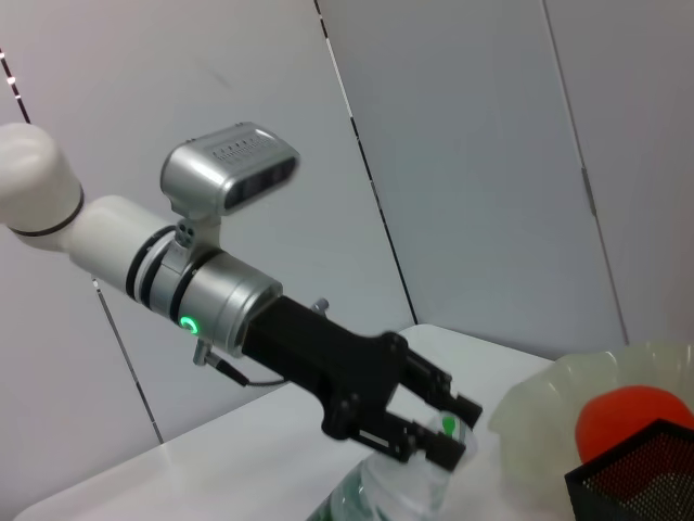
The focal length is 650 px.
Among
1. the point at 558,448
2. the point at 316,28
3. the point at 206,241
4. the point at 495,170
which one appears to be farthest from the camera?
the point at 316,28

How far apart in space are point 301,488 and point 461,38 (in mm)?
483

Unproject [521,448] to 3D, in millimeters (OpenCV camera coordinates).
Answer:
(134, 150, 532)

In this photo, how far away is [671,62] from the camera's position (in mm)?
493

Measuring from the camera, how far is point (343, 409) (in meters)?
0.385

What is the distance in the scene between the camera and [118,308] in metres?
0.837

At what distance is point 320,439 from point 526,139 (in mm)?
390

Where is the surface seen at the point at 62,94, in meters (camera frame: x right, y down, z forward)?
(-0.345, -0.197, 0.785)

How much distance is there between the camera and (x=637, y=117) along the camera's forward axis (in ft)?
1.765

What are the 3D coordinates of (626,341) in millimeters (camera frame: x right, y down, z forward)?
(264, 77, 644)

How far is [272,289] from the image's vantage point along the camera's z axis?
16.84 inches

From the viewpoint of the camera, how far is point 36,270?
791 millimetres

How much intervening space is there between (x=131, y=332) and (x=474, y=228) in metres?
0.454

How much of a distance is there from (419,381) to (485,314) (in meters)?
0.428

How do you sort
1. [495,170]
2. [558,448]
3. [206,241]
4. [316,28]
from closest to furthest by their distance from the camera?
[206,241], [558,448], [495,170], [316,28]

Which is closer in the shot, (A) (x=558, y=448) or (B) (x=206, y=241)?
(B) (x=206, y=241)

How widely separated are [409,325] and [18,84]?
24.45 inches

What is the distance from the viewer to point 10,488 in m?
0.800

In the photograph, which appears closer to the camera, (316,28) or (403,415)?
(403,415)

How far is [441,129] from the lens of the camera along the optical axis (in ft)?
2.546

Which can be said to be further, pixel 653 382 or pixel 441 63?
pixel 441 63

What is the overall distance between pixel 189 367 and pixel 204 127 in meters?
0.319

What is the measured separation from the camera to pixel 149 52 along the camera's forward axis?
82.3 cm
